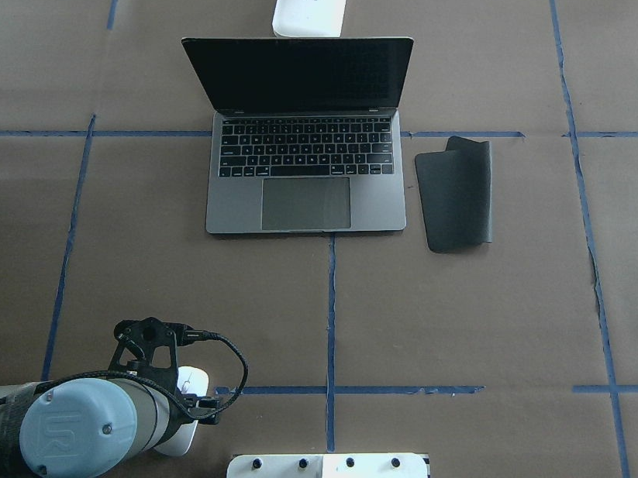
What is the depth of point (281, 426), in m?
0.738
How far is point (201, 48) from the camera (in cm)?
94.2
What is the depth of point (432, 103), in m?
0.923
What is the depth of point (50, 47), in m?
0.948
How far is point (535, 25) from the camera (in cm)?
98.0
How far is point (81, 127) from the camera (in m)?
0.896
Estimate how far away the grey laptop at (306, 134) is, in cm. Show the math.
Opposite edges: (211, 134), (400, 134)
True size ≈ 31.0 cm
Size in the image = 400 - 211 = 189 px
Focal length ≈ 540 px
Distance = focal length × true size / size in the image = 540 × 31.0 / 189 = 88.6 cm
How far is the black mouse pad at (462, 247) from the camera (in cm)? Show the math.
Opposite edges: (432, 252), (491, 242)
True size ≈ 9.0 cm
Size in the image = √((491 - 432)² + (252 - 242)²) = 60 px
Distance = focal length × true size / size in the image = 540 × 9.0 / 60 = 81.0 cm
